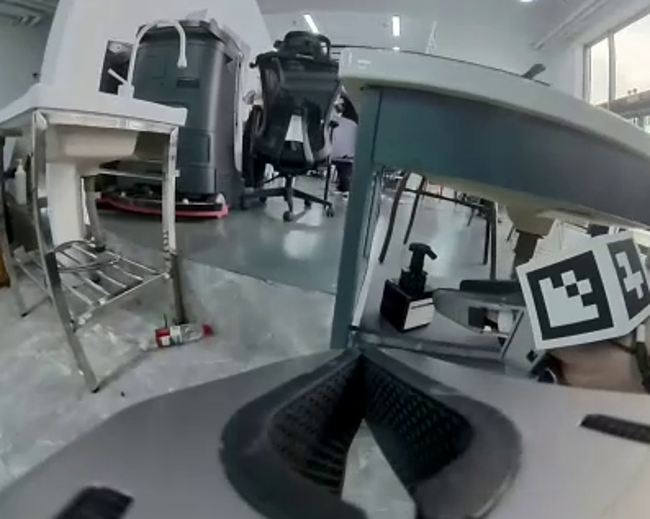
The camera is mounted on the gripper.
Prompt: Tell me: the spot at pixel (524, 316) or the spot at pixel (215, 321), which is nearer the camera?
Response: Of the spot at pixel (524, 316) and the spot at pixel (215, 321), the lower depth value goes to the spot at pixel (524, 316).

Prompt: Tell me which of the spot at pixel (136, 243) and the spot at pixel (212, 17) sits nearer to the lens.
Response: Checking the spot at pixel (136, 243) against the spot at pixel (212, 17), the one with less depth is the spot at pixel (136, 243).

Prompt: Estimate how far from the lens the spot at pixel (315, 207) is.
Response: The depth at the spot at pixel (315, 207) is 1996 millimetres.

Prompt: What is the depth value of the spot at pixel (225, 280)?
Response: The camera sees the spot at pixel (225, 280) at a depth of 821 millimetres.

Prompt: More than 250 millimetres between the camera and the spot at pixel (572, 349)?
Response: No.

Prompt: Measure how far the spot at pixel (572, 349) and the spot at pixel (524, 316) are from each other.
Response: The actual distance between the spot at pixel (572, 349) and the spot at pixel (524, 316) is close to 46 millimetres.

